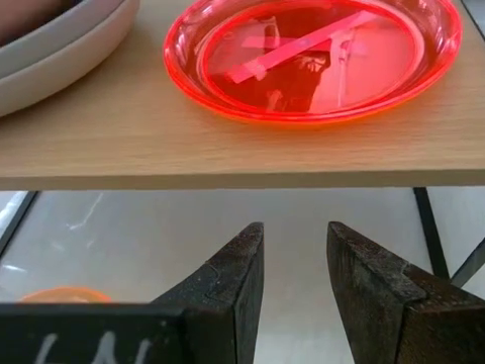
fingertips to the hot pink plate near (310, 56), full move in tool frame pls Right: 14 mm, up: 61 mm, forward: 102 mm
